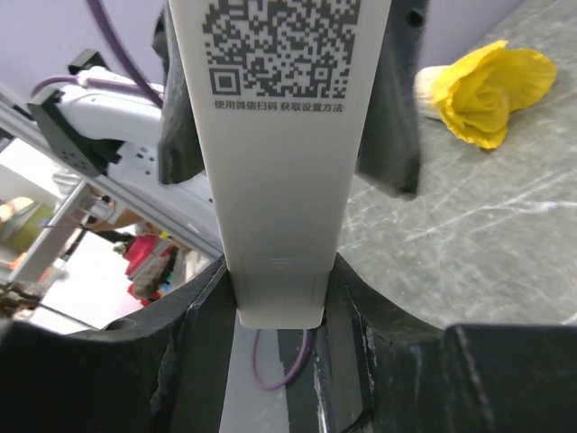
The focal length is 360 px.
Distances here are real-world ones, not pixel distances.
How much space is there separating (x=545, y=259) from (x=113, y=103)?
0.44 metres

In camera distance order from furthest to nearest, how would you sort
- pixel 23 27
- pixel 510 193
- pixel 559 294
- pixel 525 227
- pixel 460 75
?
pixel 23 27 → pixel 460 75 → pixel 510 193 → pixel 525 227 → pixel 559 294

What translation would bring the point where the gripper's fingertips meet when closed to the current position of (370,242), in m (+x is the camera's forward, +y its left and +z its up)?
(0.386, -0.120, -0.023)

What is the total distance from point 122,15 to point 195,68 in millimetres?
667

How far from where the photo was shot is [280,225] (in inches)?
4.01

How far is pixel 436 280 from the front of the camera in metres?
0.41

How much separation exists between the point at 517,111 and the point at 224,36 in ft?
1.74

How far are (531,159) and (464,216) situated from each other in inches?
3.91

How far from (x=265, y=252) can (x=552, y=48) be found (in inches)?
23.44

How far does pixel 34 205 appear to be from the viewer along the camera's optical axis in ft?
8.49

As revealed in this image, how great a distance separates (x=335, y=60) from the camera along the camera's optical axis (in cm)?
6.7

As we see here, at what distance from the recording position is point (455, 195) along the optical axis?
0.47 meters

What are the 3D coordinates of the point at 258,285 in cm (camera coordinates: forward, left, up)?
(12.5, 1.3, -2.5)

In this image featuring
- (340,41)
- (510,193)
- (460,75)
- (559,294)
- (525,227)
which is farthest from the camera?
(460,75)

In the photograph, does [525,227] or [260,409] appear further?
[260,409]

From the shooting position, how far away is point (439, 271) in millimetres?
416

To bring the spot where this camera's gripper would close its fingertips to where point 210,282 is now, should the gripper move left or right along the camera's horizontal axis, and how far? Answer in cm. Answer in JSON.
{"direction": "left", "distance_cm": 2.0}

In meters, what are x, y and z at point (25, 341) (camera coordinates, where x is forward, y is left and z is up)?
(0.034, 0.026, -0.012)

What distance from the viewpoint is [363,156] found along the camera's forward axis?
0.450 ft

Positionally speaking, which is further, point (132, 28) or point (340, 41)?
point (132, 28)

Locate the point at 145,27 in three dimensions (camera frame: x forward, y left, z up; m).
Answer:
(0.608, 0.259, 0.324)

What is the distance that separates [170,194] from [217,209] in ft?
1.27

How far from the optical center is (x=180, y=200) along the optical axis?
1.517ft

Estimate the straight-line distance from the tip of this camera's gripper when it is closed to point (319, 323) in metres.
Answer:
0.03

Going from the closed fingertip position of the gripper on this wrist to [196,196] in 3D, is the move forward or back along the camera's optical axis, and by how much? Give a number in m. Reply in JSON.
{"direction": "forward", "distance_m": 0.310}

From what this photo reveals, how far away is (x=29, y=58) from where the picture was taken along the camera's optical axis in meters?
0.63

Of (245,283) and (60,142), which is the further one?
(60,142)
